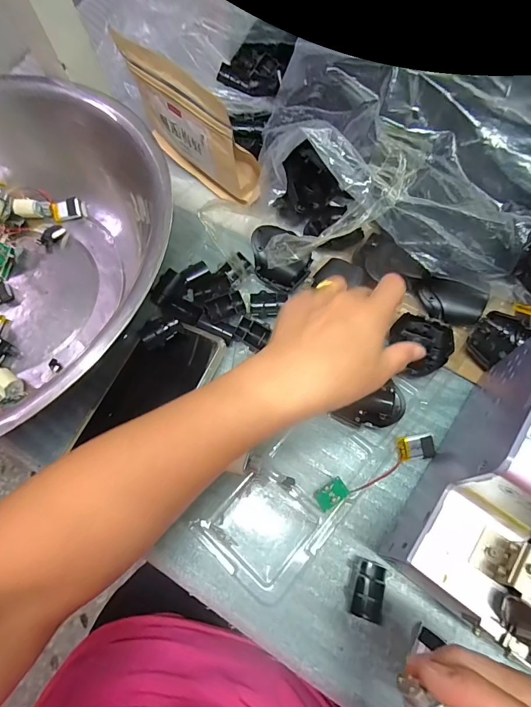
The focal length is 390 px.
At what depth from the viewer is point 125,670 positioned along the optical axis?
32.6 cm

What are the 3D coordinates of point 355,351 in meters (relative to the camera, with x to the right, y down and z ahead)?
(0.059, -0.001, 0.255)

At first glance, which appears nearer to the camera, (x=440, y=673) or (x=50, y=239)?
(x=440, y=673)

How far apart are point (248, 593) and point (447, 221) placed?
0.34 metres

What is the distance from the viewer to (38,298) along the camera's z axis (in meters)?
0.40

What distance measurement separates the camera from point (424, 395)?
0.34m

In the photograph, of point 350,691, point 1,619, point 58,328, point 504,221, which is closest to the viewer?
point 1,619

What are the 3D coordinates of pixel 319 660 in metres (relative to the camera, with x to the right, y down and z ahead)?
(0.038, 0.217, 0.273)

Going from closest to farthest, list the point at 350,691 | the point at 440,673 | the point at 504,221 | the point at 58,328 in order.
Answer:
the point at 440,673 → the point at 350,691 → the point at 504,221 → the point at 58,328

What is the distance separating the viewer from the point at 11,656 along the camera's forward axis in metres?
0.20

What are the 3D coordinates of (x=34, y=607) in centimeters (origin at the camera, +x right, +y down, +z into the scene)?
(-12.7, 13.9, 21.2)

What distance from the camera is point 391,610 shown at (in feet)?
0.92

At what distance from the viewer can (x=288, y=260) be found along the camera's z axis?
1.043 ft

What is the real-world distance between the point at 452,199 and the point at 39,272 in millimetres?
415

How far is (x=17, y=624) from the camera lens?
8.14 inches

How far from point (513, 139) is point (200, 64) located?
359 millimetres

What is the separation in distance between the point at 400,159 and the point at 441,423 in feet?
0.75

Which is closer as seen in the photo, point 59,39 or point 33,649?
point 33,649

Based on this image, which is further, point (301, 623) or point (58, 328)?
point (58, 328)

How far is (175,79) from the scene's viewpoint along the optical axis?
35.7cm

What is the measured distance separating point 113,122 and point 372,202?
22.1cm

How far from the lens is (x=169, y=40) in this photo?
0.43 metres

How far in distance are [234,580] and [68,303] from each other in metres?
0.30
